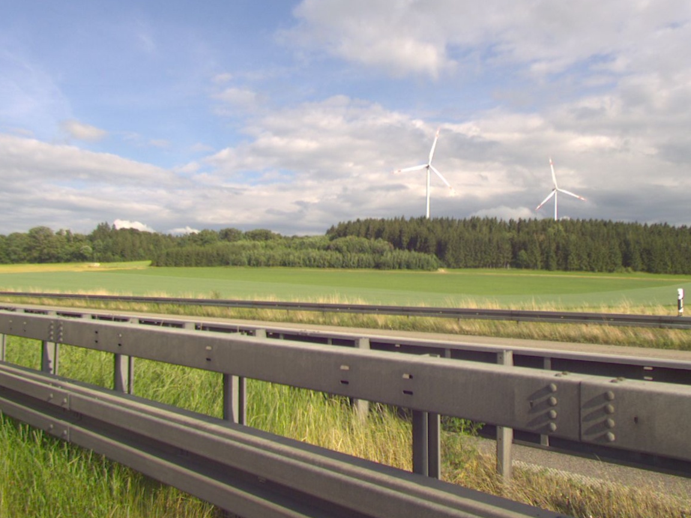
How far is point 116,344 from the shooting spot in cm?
1564

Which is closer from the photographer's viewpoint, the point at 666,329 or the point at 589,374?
the point at 589,374

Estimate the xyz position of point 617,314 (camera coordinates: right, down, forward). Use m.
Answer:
(7.65, 1.52, 16.51)

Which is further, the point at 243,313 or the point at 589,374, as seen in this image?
the point at 243,313

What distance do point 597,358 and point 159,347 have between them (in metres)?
10.0

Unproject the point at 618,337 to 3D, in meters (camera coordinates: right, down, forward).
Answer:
(6.83, 1.91, 14.69)

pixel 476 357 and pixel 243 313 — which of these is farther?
pixel 243 313

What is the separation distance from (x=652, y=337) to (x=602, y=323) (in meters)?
1.30

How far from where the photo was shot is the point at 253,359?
12.3 m

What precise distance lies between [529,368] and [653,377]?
2.00 metres

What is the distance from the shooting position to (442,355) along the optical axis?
1269cm

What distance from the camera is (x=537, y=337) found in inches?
632

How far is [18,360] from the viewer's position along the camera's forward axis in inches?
254

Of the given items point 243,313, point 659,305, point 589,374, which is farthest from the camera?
point 243,313

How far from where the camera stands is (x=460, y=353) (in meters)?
12.7

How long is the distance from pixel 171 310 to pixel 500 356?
20384 millimetres

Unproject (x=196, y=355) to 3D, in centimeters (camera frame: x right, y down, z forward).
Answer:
(-329, 207, 1337)

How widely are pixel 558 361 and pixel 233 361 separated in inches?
252

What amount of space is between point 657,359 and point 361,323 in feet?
35.4

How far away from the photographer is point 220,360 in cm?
1234

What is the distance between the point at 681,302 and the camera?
14.0 meters

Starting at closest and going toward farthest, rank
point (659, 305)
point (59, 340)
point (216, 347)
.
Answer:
1. point (59, 340)
2. point (216, 347)
3. point (659, 305)

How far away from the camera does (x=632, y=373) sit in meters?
9.94
